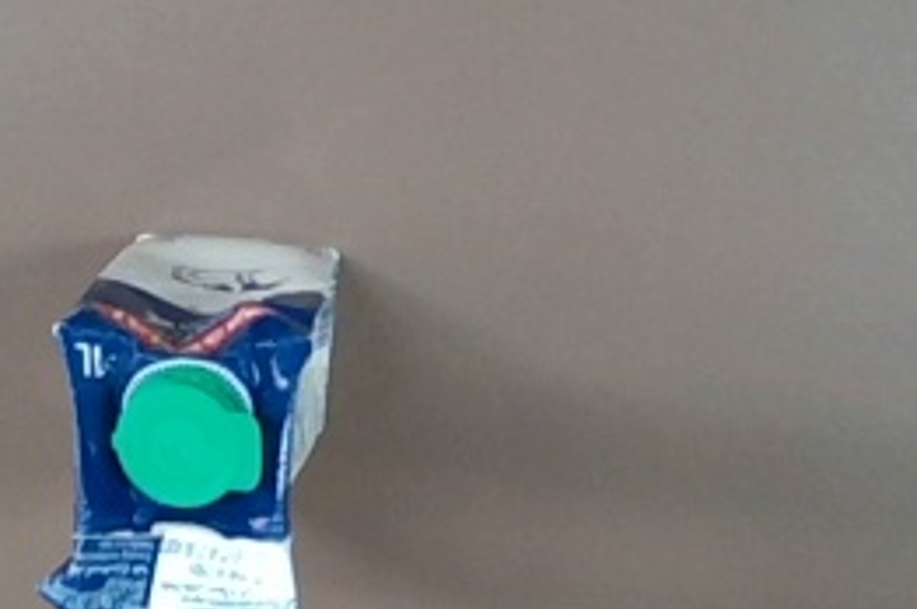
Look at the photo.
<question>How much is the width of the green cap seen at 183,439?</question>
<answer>about 1.2 in</answer>
